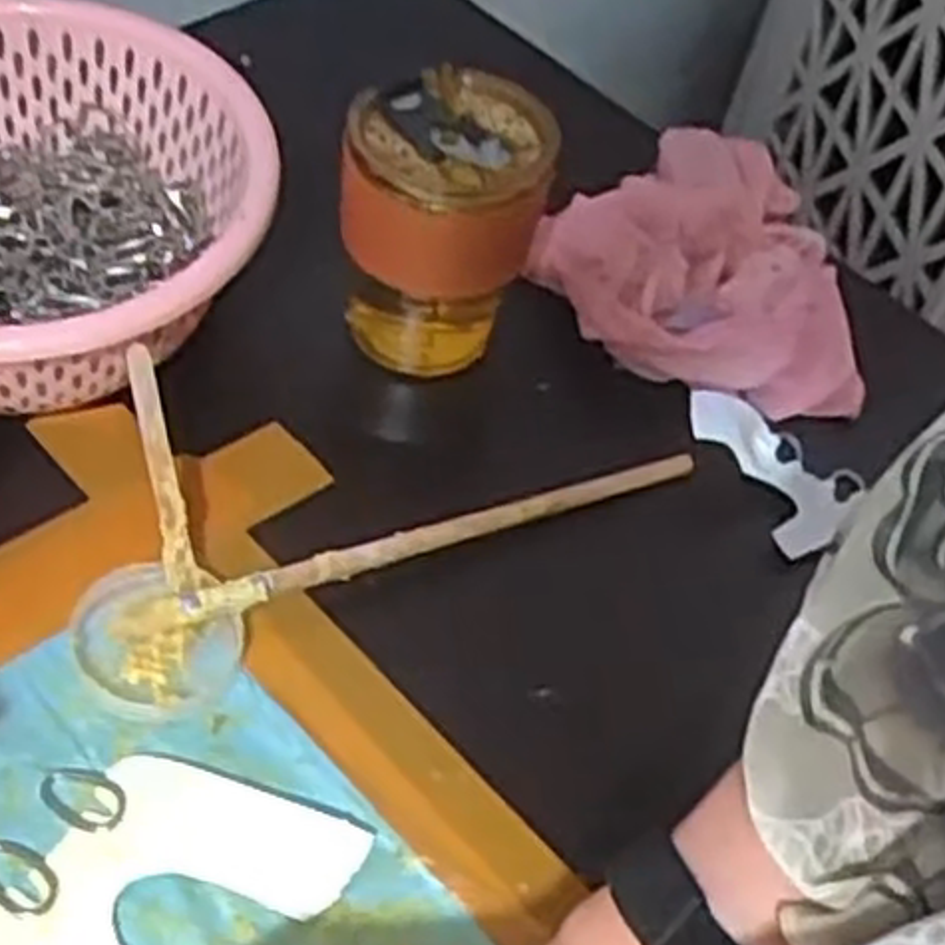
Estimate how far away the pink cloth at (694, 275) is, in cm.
63.9
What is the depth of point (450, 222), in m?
0.549
